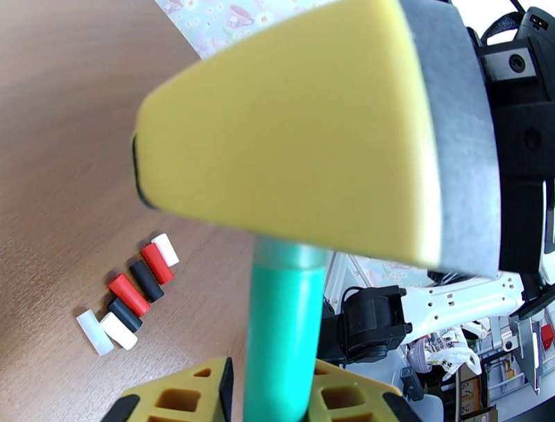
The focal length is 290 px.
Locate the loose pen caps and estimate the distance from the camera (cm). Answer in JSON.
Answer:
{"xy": [129, 294], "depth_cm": 21.9}

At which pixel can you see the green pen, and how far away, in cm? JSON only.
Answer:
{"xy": [283, 325], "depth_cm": 5.0}

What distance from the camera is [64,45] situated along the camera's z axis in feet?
0.827

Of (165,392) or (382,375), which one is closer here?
(165,392)

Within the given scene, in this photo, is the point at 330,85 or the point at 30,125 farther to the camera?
the point at 30,125

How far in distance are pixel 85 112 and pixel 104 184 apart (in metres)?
0.093

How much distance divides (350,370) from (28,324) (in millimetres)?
487

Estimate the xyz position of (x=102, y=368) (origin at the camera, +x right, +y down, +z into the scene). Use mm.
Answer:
(-128, 117, 181)

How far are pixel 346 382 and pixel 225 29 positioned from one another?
0.658 m

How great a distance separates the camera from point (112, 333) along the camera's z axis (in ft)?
0.641

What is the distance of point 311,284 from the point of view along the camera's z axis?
50mm

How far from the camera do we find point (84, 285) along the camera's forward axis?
202mm

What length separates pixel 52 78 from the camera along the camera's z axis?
230 mm

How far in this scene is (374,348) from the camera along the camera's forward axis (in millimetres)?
291

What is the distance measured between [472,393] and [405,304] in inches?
109.84

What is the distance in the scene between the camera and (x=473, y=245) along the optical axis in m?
0.035

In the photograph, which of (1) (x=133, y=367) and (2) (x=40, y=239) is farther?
(1) (x=133, y=367)

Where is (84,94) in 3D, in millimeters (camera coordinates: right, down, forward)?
(-206, -145, 263)

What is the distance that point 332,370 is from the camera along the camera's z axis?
0.248 ft
